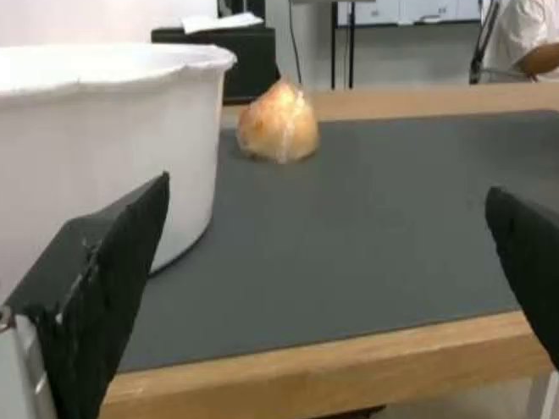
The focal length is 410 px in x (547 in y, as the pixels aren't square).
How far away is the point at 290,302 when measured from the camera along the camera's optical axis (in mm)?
253

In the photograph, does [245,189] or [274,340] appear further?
[245,189]

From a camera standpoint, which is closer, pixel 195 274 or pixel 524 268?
pixel 524 268

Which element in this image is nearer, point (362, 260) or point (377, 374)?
point (377, 374)

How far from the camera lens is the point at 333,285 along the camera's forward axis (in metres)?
0.27

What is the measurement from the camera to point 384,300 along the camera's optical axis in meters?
0.25

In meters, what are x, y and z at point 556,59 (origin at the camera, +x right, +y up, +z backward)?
(1.250, 0.506, -1.792)

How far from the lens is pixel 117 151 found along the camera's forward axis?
221mm

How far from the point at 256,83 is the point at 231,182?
1.074 ft

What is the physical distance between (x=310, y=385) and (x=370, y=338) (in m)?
0.04

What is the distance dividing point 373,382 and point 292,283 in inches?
2.70

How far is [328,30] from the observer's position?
9.555 feet

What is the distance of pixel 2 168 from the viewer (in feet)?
0.67

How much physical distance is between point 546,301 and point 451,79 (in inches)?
133.25

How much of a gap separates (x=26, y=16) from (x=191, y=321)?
2.300ft

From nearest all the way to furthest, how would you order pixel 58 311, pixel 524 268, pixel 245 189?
1. pixel 58 311
2. pixel 524 268
3. pixel 245 189

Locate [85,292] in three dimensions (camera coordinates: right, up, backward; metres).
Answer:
(-0.041, -0.013, -0.088)

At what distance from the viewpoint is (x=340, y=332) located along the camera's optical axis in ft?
0.76

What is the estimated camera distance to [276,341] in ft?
0.74

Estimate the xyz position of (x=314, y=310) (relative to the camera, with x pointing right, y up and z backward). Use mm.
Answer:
(21, -45, -247)

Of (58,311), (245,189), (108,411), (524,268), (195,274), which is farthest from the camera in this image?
(245,189)

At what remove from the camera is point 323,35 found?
2918 millimetres

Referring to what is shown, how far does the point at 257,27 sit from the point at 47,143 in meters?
0.53
